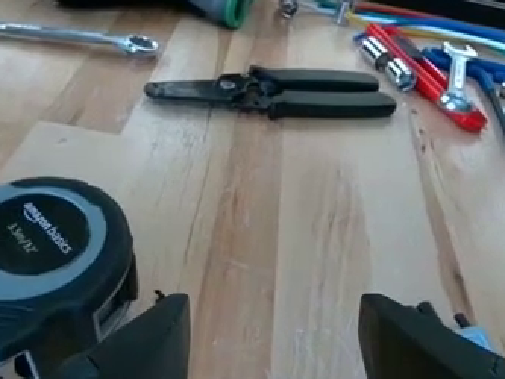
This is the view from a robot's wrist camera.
If the arm drove the camera straight at either of the tape measure located at (37, 258) or the pliers located at (270, 91) at the same speed, which would leave more time to stop before impact?

The pliers.

Compared with the right side of the image, does the left side show more or less of the tape measure located at (37, 258)?

More.

In a selfie-style mirrored version of this photo, is the tape measure located at (37, 258) on the right side?

Yes.

If this photo were flipped upside down, would the pliers located at (270, 91) appear above the tape measure located at (37, 258)?

No.

If the picture were mirrored top-to-bottom, would the pliers located at (270, 91) then sit nearer the top edge than the tape measure located at (37, 258)?

No.

Applying a synthetic depth-of-field filter focused right near the lens, which would lose more detail, the pliers located at (270, 91) or the tape measure located at (37, 258)?

The pliers.

